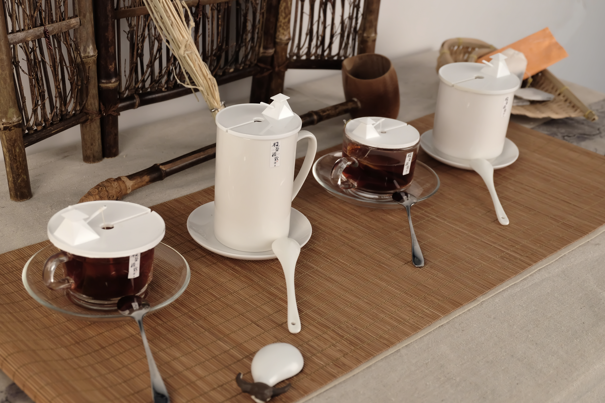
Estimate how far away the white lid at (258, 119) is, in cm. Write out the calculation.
Endpoints: (219, 128), (292, 110)
True span ≈ 6.8 cm
Span in the image = sqrt((292 - 219)^2 + (128 - 110)^2) = 75 px
Focal length ≈ 890 px
Distance from the camera = focal length * true span / span in the image = 890 * 6.8 / 75 = 80.7 cm
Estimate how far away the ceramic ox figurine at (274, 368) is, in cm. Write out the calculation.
Endpoints: (295, 346), (251, 396)
True span ≈ 5.1 cm
Span in the image = sqrt((295 - 251)^2 + (396 - 346)^2) = 67 px
Distance from the camera = focal length * true span / span in the image = 890 * 5.1 / 67 = 67.7 cm
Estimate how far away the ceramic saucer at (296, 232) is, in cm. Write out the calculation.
Endpoints: (186, 226), (311, 236)
True span ≈ 12.2 cm
Span in the image = sqrt((311 - 186)^2 + (236 - 226)^2) = 125 px
Distance from the camera = focal length * true span / span in the image = 890 * 12.2 / 125 = 86.9 cm
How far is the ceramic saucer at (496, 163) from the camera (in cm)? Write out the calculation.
Endpoints: (419, 144), (518, 155)
True span ≈ 12.3 cm
Span in the image = sqrt((518 - 419)^2 + (155 - 144)^2) = 100 px
Distance from the camera = focal length * true span / span in the image = 890 * 12.3 / 100 = 109.5 cm
